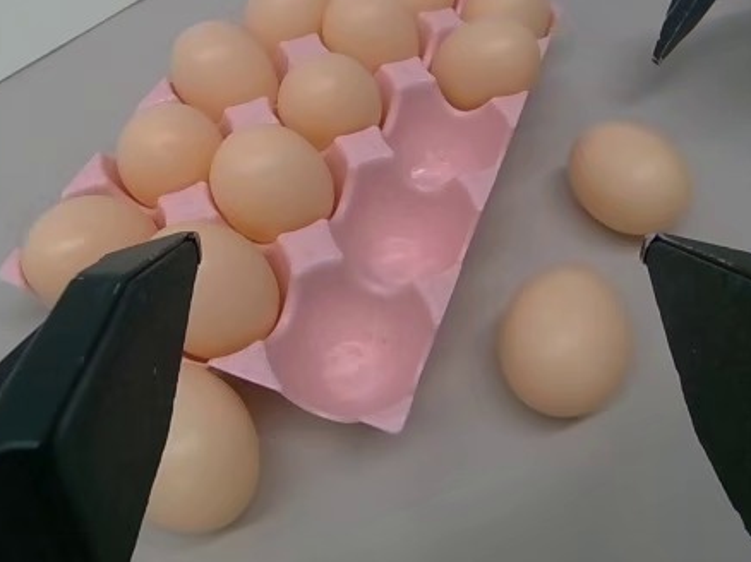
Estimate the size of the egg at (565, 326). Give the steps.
Real size ≈ 4.4 cm
Edges: (565, 268), (565, 417)
Size in pixels = 417 − 268 = 149 px
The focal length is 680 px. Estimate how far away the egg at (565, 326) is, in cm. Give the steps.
Distance from the camera = focal length × real size / size in pixels = 680 × 4.4 / 149 = 20.1 cm
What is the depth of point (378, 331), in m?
0.210
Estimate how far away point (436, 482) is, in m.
0.192
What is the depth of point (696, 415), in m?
0.091
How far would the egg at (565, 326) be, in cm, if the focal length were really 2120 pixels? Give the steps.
Distance from the camera = focal length × real size / size in pixels = 2120 × 4.4 / 149 = 62.6 cm
